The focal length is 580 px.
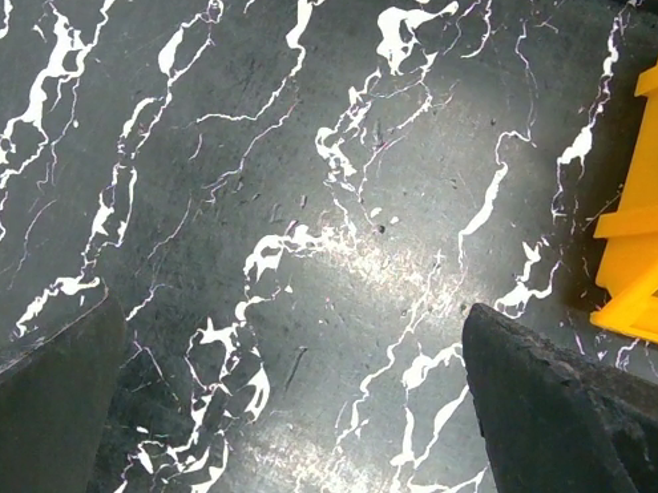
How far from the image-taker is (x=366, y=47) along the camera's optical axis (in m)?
0.332

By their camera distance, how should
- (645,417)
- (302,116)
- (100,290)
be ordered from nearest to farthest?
(645,417)
(100,290)
(302,116)

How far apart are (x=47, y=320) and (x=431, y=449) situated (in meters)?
0.221

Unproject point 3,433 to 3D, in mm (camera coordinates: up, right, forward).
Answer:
(-30, -52, 88)

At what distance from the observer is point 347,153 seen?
0.327 metres

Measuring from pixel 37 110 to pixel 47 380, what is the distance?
0.822 ft

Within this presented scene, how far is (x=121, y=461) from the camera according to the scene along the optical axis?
0.986 feet

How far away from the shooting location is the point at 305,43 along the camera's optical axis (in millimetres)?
328

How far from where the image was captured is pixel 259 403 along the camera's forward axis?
1.023ft

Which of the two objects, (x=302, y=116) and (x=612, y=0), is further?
(x=612, y=0)

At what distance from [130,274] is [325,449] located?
14.3cm

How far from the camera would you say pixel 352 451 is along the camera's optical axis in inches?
12.46

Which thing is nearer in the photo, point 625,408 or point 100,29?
point 625,408

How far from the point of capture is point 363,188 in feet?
1.072

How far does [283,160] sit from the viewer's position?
1.057ft

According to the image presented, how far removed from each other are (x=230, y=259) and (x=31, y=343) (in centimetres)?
20.7

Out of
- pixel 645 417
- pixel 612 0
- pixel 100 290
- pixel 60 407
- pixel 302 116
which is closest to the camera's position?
pixel 645 417

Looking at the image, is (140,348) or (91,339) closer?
(91,339)

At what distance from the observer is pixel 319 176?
32.4 centimetres

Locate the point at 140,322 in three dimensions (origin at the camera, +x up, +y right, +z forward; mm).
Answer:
(-41, -103, 307)

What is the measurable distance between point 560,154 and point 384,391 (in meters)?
0.171

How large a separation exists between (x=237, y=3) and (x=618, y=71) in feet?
0.752

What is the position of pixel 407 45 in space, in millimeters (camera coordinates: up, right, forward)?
(116, 45, 335)
